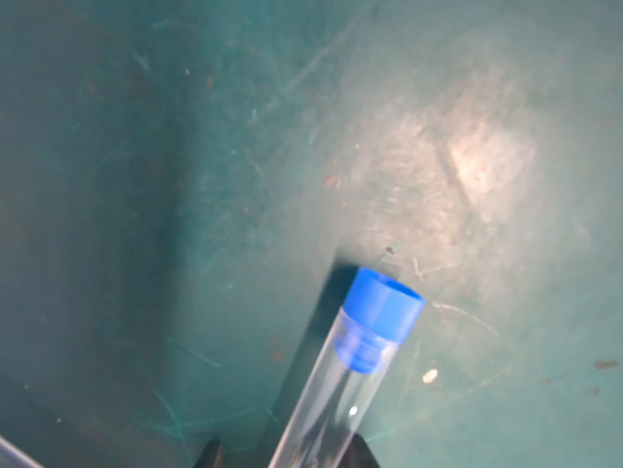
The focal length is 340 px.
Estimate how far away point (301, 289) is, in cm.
8.6
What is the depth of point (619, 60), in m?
0.074
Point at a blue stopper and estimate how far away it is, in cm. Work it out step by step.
Position in the image: (382, 306)
Endpoints: (351, 368), (395, 280)
Size in the image = sqrt((395 - 351)^2 + (368 - 280)^2) = 98 px
Actual size: about 2.3 cm
Depth = focal length * actual size / size in the image = 340 * 2.3 / 98 = 8.0 cm
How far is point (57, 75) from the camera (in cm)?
7.5
